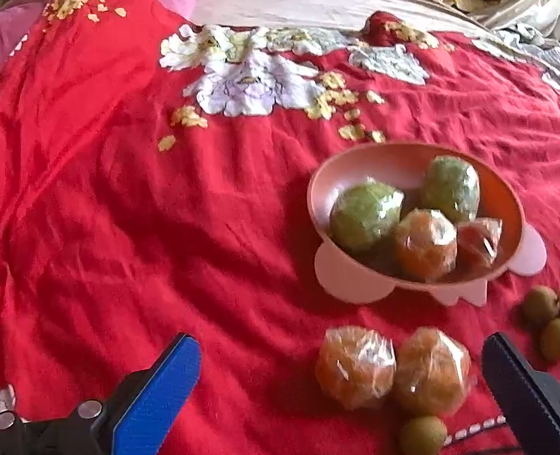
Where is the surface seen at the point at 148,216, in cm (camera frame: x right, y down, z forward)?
(-9.1, -0.8, 22.9)

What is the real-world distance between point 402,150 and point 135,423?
254mm

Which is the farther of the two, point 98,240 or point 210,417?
point 98,240

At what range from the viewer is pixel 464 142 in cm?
29.5

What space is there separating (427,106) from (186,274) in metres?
0.283

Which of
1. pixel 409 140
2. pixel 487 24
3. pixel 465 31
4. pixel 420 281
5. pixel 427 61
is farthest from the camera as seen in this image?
pixel 487 24

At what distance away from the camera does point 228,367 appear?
165 millimetres

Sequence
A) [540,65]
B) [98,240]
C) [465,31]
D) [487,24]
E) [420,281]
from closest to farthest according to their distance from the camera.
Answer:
[420,281]
[98,240]
[540,65]
[465,31]
[487,24]

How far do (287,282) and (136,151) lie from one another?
0.582ft

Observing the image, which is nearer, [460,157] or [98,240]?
[98,240]

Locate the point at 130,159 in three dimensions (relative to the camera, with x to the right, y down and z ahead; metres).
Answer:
(-0.125, -0.056, 0.268)

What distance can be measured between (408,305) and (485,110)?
0.260 m

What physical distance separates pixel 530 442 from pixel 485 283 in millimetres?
133

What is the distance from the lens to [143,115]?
0.317 meters

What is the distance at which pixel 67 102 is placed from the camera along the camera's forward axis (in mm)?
281

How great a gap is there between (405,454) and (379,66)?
39.3 cm

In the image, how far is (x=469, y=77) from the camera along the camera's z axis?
39.3 centimetres

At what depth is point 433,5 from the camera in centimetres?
76.3

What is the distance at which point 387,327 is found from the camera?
0.179 m

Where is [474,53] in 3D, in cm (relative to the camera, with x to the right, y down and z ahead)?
(33.0, -31.8, 49.2)

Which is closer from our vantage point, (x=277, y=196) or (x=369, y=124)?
(x=277, y=196)

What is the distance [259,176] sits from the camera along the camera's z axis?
253 mm

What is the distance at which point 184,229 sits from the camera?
8.53 inches
